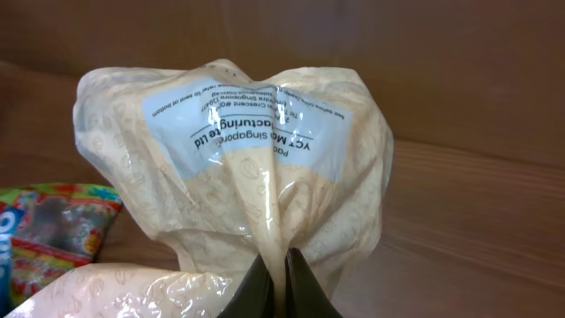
What distance separates the point at (478, 179) from the camera (m)? No need to be exact. Answer: Approx. 0.39 m.
Any idea how far the point at (478, 179) is from the point at (252, 46) (m)? No need to be exact. Answer: Approx. 0.36 m.
At what distance from the camera does the point at (252, 46) appear (m)? No need to be exact. Answer: Approx. 0.38 m.
closest to cam between the point at (428, 193) and the point at (392, 59)? Answer: The point at (392, 59).
Depth estimate for the point at (412, 64), please. In m, please. No need to be exact. Answer: Approx. 0.33 m.
Please tell me the depth of the point at (252, 278) as seen from the camera. In m, please. No need to be exact. Answer: Approx. 0.07 m.
what's the real distance the point at (412, 64) to the point at (428, 193)
In m, please. No need to be exact. Answer: Approx. 0.17 m.
What is the distance between the camera and the point at (333, 62) (m)? No need to be exact. Answer: Approx. 0.36 m.
